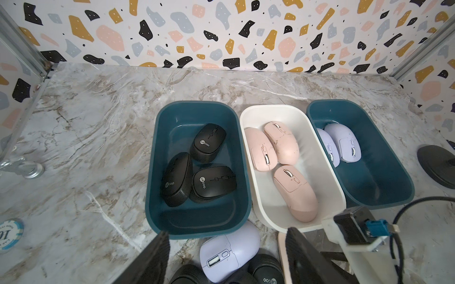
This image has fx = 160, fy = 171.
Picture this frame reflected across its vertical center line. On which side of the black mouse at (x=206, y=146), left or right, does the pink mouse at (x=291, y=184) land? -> left
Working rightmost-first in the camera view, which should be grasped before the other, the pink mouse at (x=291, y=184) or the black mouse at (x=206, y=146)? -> the pink mouse
